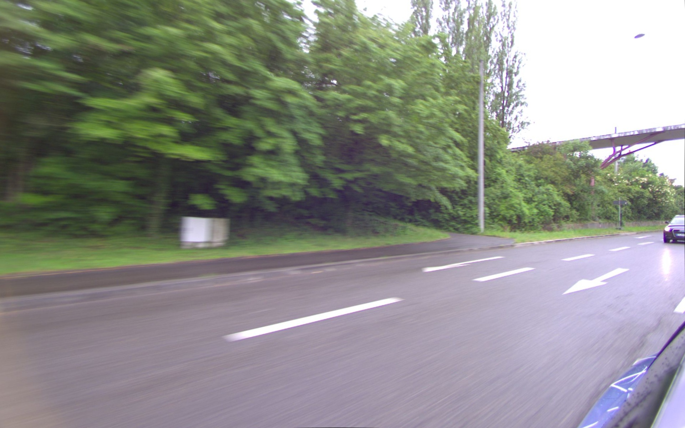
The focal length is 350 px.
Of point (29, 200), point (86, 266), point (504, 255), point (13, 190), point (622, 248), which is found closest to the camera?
point (86, 266)

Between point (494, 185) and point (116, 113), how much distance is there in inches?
964

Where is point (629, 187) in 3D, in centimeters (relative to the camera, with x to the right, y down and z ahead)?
(3022, -221, 3670)

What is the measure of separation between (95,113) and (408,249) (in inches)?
405

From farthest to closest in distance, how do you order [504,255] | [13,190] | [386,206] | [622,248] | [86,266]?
[386,206] > [622,248] > [504,255] > [13,190] > [86,266]

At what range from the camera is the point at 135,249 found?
10.4 m

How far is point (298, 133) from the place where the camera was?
12.6m

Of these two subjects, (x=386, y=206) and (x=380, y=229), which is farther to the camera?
(x=386, y=206)

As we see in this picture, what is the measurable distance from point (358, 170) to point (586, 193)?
24.9m

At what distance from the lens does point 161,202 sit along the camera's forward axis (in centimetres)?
1378

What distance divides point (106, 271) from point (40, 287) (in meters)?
1.77

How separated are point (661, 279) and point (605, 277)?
1218mm

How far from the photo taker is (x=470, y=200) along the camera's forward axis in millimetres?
24705

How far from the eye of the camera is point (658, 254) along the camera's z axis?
13373 millimetres

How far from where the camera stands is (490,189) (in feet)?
81.6

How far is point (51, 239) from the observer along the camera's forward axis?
10.1 metres

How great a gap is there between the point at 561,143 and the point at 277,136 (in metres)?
28.5

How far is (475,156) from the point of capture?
25.5 meters

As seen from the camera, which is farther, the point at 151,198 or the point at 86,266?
the point at 151,198

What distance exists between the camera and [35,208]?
10.9 metres

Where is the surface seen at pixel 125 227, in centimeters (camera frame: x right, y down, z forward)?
(-683, 52, 1136)

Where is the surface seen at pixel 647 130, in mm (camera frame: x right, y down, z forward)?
(25437, -6276, 29134)

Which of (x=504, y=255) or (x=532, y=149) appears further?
(x=532, y=149)
